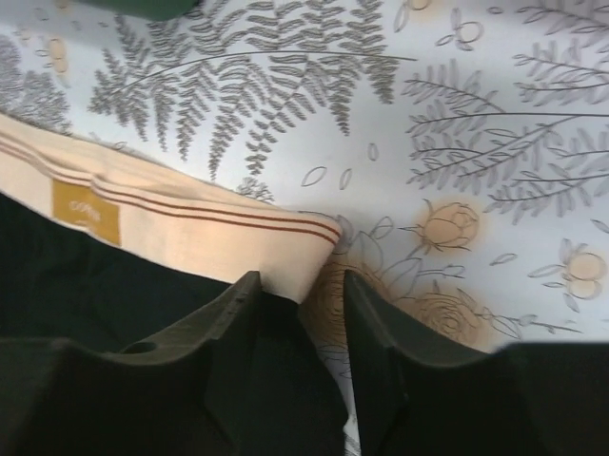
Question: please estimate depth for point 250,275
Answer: ~139 mm

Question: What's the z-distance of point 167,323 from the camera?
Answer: ~200 mm

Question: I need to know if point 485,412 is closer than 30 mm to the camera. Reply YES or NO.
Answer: NO

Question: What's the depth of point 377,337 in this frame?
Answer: ~85 mm

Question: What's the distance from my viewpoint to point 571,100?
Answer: ~112 mm

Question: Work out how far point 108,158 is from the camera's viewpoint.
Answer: ~193 mm

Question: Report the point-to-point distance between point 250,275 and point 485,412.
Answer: ~106 mm

